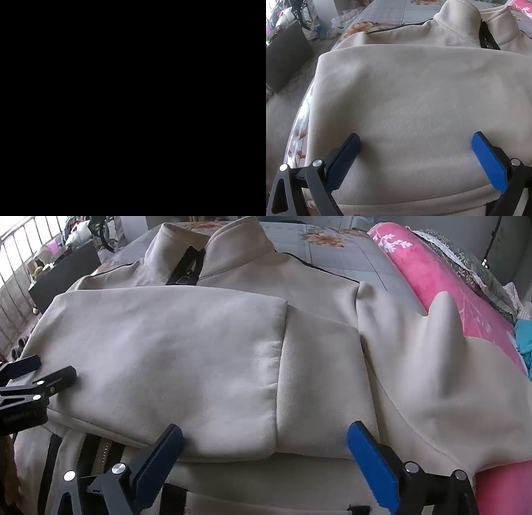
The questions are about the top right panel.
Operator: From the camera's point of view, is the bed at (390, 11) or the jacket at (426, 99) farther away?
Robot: The bed.
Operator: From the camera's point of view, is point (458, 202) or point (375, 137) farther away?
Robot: Point (375, 137).
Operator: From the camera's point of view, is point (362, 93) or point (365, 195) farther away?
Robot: Point (362, 93).
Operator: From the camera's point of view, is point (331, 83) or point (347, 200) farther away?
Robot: Point (331, 83).
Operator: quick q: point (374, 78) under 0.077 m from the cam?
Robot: No.
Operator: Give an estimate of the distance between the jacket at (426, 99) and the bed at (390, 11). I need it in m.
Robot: 0.278 m.
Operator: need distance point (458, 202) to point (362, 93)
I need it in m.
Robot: 0.126 m.
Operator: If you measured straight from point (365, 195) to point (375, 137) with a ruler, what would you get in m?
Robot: 0.049 m.
